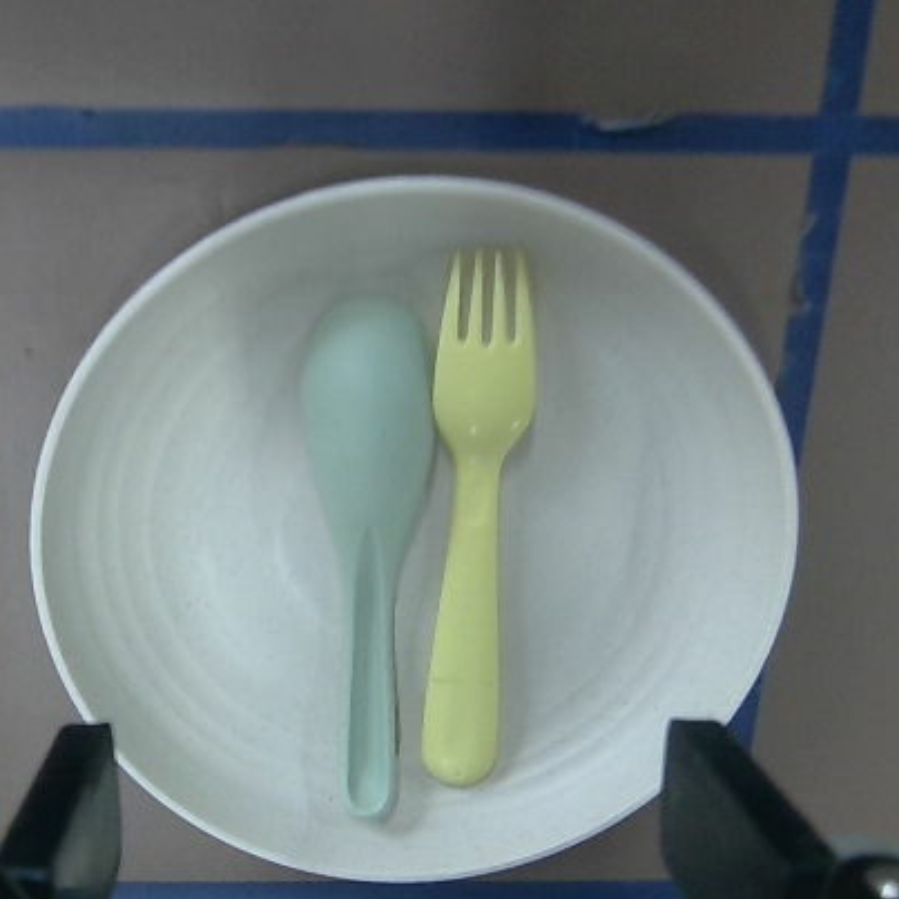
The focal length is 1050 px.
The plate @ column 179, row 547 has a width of 19.6 centimeters.
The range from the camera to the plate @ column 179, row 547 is 29.7 centimeters.
